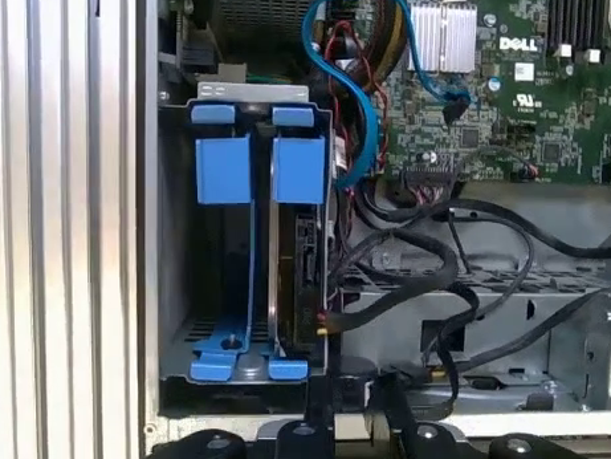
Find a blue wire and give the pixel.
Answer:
[366,112]

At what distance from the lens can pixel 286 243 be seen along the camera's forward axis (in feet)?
0.718

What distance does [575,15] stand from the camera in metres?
0.352

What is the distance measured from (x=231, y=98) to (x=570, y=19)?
0.882 feet

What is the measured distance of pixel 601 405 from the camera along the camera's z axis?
22.9 cm

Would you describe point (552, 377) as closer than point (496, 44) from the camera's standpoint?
Yes

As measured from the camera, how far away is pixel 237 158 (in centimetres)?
21.0

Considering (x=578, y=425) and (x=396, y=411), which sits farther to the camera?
(x=578, y=425)

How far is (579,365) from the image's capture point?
0.826 feet

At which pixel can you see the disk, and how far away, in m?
(305,264), 0.220 m

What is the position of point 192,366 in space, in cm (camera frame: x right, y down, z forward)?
(-4.5, 5.5, 20.8)

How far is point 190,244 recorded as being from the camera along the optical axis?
28.4 cm

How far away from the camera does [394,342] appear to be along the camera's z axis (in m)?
0.280

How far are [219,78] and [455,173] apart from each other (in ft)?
0.578

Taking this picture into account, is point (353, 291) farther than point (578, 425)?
Yes

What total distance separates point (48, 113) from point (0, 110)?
29mm

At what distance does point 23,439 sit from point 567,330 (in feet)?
1.130

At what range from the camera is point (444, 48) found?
342 mm

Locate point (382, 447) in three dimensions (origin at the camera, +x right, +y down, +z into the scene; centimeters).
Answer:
(2.0, 5.6, 13.4)
